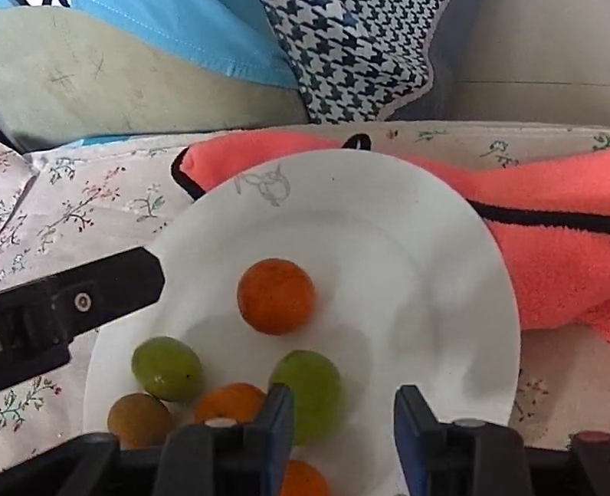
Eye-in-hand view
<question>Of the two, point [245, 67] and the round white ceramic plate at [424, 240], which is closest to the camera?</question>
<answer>The round white ceramic plate at [424, 240]</answer>
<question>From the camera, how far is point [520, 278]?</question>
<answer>19.3 cm</answer>
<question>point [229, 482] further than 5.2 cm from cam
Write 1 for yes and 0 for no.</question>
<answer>1</answer>
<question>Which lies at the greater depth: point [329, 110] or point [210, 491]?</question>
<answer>Point [329, 110]</answer>
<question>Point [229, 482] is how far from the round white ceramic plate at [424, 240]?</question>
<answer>15.5 cm</answer>
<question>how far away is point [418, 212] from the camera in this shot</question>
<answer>23.1 cm</answer>
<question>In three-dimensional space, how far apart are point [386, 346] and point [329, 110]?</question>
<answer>27.4 cm</answer>
